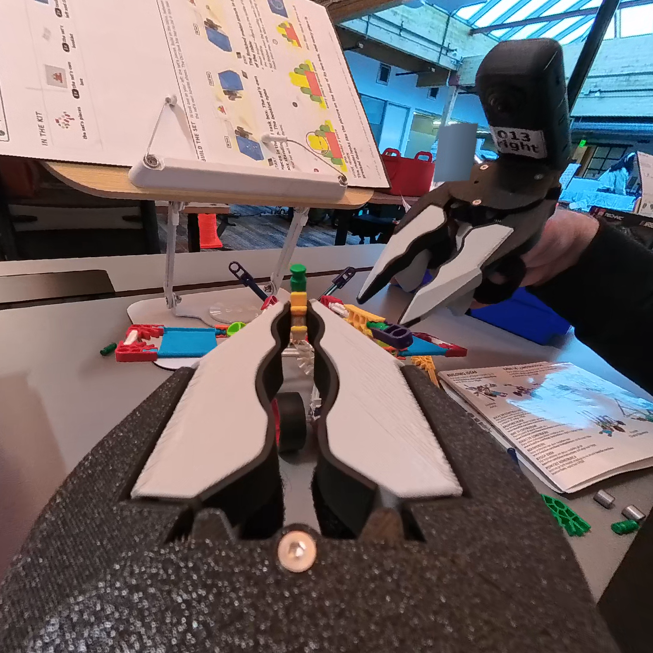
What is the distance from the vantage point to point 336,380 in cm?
9.3

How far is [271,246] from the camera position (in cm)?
371.2

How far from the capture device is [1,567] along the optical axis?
15.3 cm

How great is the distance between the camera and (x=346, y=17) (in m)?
5.117

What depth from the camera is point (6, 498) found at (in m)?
0.182

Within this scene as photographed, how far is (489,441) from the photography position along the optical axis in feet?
0.245

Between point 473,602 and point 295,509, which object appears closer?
point 473,602

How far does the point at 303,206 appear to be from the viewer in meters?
0.365

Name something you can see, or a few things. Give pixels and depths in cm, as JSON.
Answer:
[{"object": "white document stand", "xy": [235, 180], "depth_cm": 29.7}, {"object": "booklet", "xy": [574, 422], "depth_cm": 31.5}, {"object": "green rod", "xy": [298, 280], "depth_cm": 13.1}]

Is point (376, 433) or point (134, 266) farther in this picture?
point (134, 266)

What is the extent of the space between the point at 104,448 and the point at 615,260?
1.274 ft

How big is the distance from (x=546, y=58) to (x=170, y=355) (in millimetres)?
336

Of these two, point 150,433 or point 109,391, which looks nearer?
point 150,433

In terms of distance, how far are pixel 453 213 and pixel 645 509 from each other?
265mm

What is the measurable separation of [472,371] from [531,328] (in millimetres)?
190

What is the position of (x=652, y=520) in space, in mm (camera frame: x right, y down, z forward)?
(220, 133, 237)

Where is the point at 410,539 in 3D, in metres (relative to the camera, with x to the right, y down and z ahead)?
(0.015, 0.039, 0.060)

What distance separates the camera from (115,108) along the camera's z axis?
272 mm
